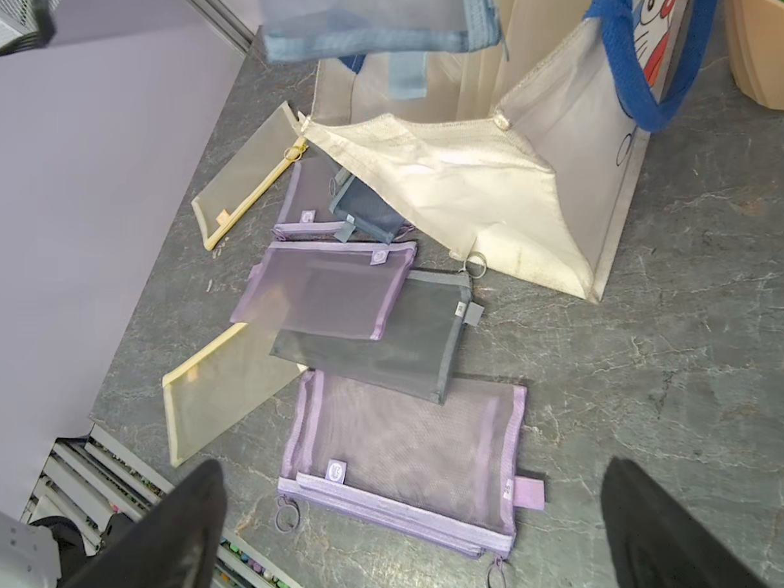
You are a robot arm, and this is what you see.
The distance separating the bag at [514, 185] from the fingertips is 209 millimetres.
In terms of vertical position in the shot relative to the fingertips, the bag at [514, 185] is further up.
